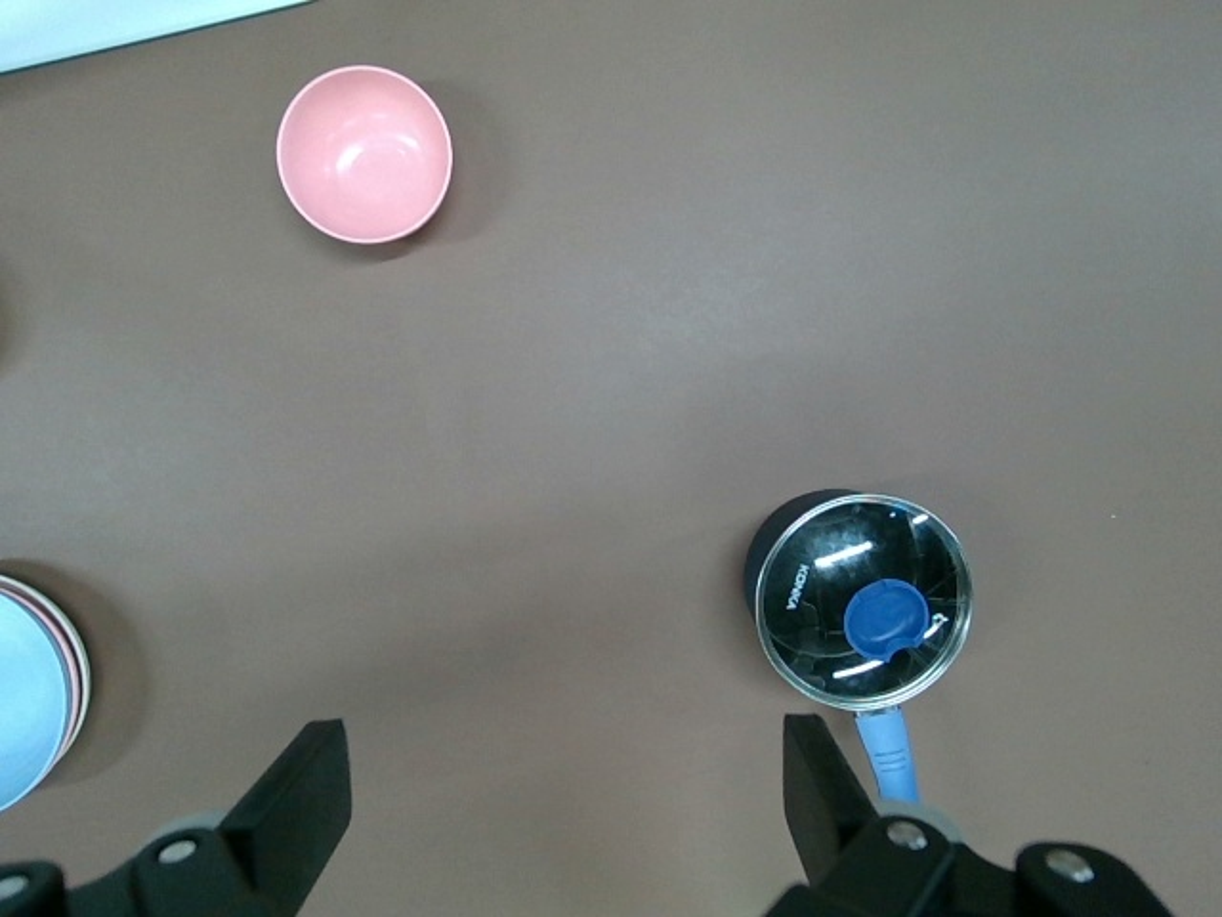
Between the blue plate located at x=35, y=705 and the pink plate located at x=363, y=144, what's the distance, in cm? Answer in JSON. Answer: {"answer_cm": 54.9}
